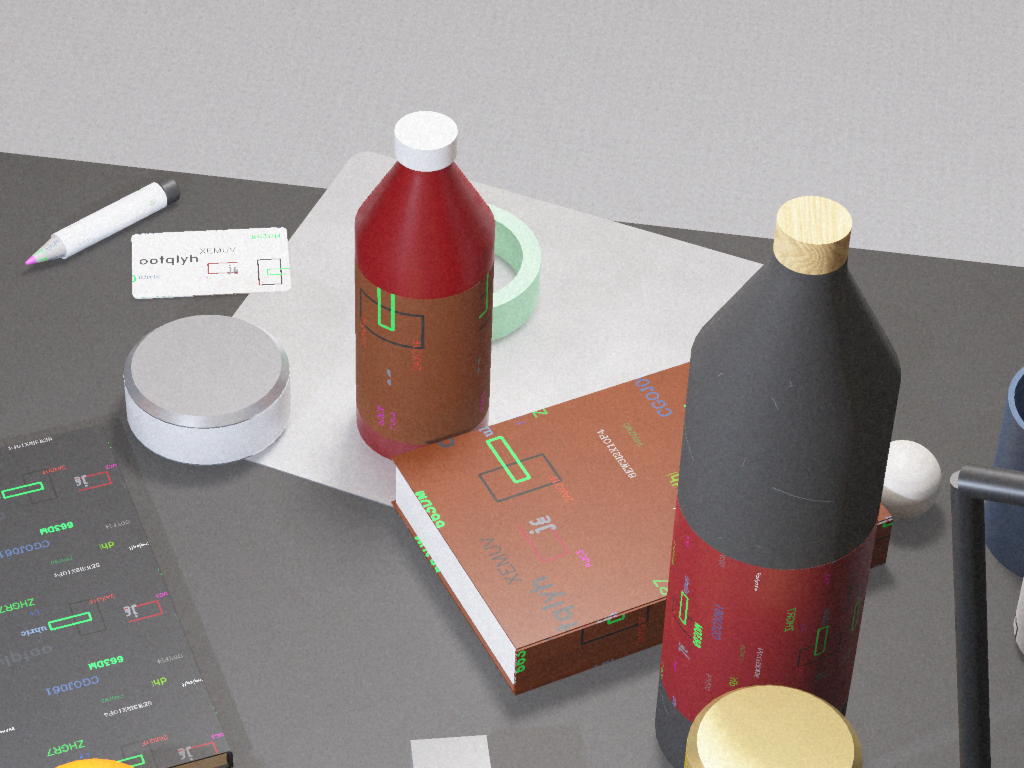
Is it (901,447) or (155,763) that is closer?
(155,763)

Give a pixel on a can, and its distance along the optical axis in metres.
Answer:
(207, 390), 1.468 metres

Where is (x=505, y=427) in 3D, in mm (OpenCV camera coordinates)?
(-3, 22, 1459)

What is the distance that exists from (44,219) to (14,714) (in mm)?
373

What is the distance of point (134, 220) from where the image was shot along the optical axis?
5.285ft

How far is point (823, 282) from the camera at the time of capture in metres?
1.153

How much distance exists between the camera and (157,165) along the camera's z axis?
112.20 inches

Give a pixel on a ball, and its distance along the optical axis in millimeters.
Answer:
[910, 480], 1439 millimeters

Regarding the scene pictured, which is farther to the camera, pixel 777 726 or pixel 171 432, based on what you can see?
pixel 171 432

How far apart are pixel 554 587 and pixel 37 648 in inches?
9.72

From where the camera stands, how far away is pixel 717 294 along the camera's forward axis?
1588 mm

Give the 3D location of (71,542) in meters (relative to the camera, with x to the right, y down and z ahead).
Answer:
(-0.216, 0.078, 1.420)

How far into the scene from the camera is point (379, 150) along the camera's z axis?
2.878 meters

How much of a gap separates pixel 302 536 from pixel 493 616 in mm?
125

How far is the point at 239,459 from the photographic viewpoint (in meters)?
1.476

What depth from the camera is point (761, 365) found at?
46.00 inches

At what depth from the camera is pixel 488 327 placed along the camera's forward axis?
1.449 metres

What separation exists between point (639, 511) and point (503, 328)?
177mm

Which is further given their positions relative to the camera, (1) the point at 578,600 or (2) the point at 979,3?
(2) the point at 979,3
